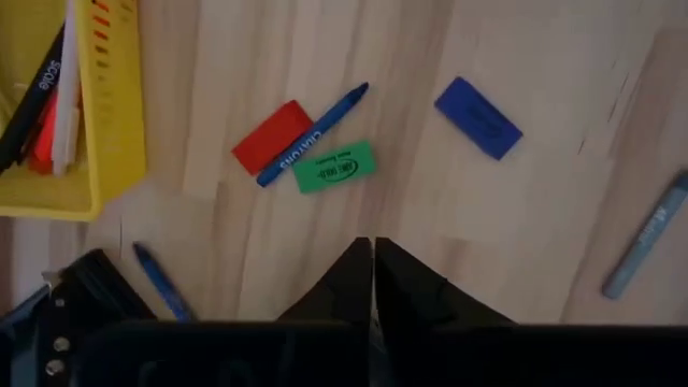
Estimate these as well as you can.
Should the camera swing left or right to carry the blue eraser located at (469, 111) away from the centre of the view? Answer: left
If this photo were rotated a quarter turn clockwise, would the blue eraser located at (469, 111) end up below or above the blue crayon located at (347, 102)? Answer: below
